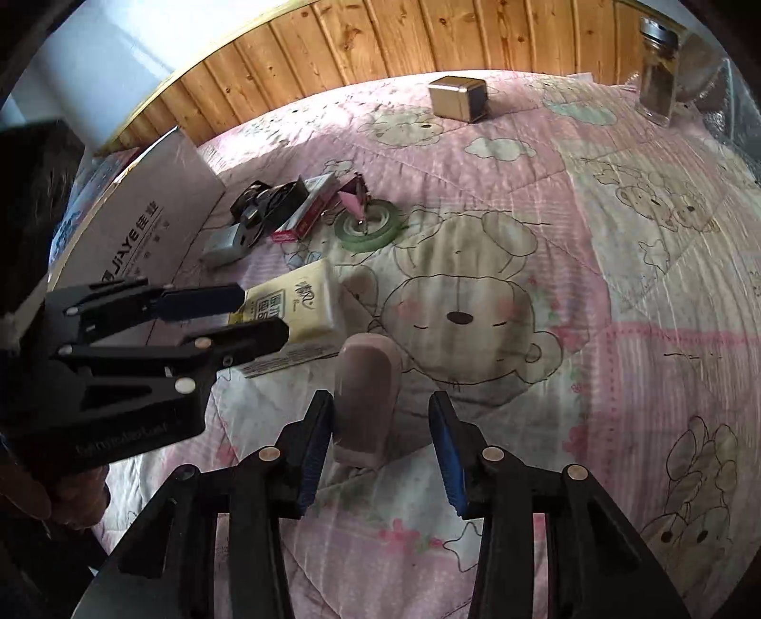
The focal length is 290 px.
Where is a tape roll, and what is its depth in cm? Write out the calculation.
Location: (384, 222)
Edge pixels: (339, 239), (399, 214)
Apparent span = √((399 − 339)² + (239 − 214)²) = 65 px
Real span ≈ 4.6 cm
Distance = focal length × real span / apparent span = 290 × 4.6 / 65 = 20.5 cm
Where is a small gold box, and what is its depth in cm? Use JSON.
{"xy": [458, 97], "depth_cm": 23.3}
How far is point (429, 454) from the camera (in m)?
0.126
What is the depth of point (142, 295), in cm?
11.8
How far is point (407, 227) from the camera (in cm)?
19.6
